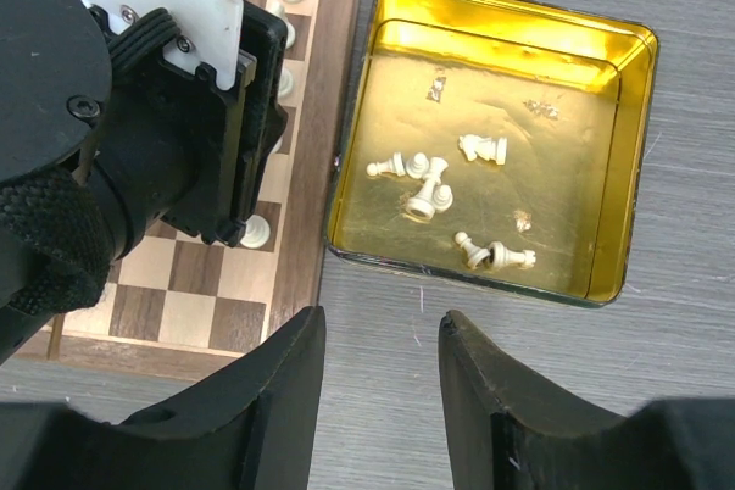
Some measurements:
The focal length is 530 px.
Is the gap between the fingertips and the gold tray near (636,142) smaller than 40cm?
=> yep
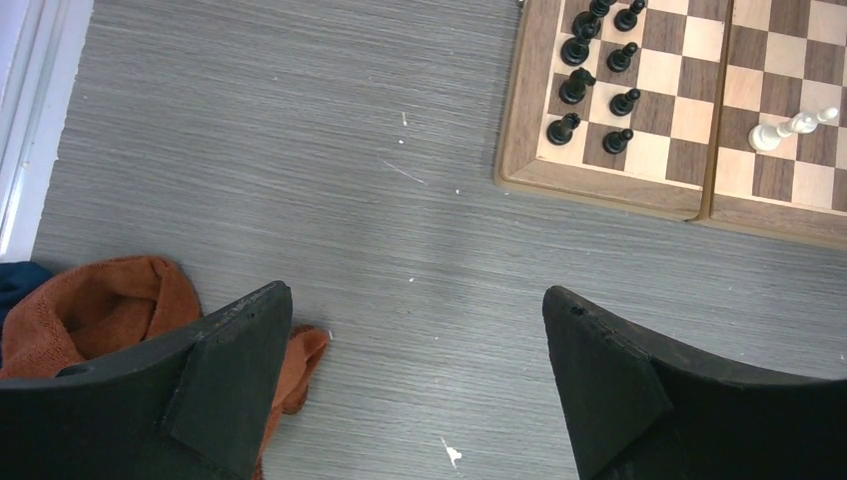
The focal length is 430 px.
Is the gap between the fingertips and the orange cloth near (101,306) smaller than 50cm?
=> yep
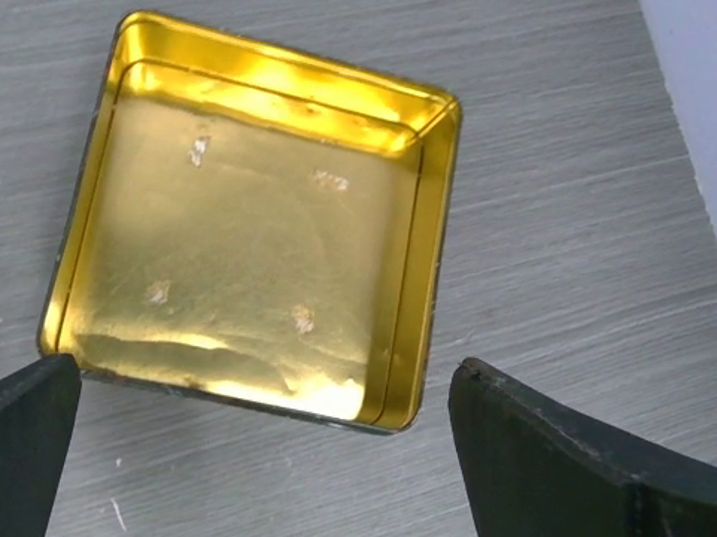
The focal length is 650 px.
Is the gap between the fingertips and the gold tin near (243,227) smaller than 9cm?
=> nope
